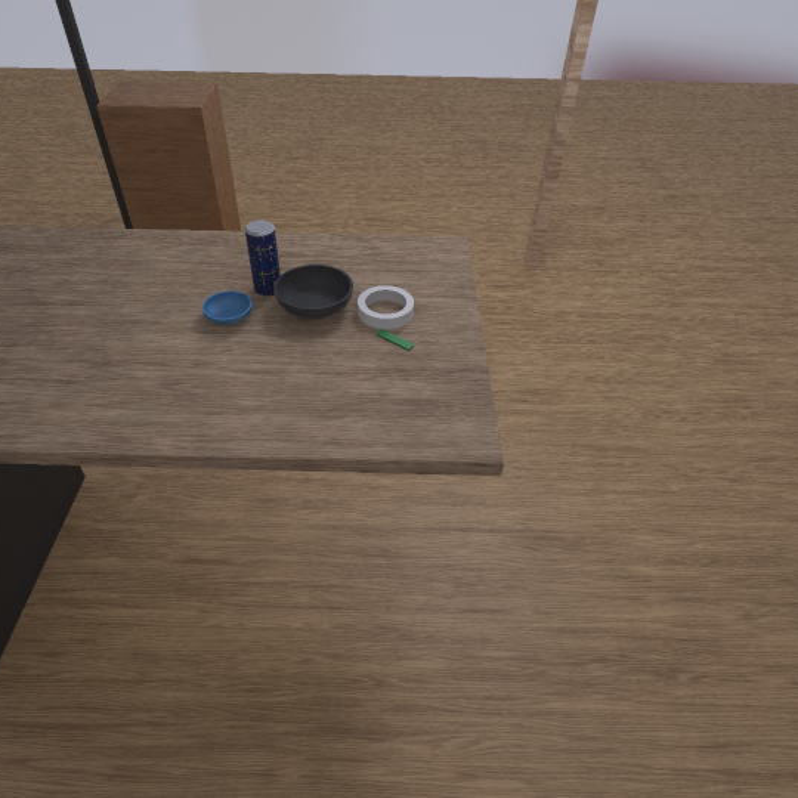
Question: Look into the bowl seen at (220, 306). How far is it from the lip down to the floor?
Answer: Roughly 2.3 centimeters

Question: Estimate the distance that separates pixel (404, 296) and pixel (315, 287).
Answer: Roughly 17.7 centimeters

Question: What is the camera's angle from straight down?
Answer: Roughly 46°

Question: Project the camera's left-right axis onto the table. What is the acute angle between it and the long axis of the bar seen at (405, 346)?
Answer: Roughly 36°

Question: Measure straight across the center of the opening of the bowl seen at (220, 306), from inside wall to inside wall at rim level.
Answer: Roughly 8.1 centimeters

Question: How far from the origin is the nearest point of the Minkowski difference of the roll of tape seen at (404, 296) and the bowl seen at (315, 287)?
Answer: Roughly 1.3 centimeters

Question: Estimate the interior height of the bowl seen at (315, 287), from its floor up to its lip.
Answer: Roughly 3.9 centimeters

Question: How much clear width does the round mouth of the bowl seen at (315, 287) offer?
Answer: Roughly 13.5 centimeters

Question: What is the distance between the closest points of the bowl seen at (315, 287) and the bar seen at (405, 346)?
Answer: Roughly 7.8 centimeters

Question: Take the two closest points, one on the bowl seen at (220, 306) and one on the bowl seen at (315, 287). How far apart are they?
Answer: Roughly 4.4 centimeters

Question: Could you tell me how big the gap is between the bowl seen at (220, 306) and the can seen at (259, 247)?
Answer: Roughly 3.5 centimeters

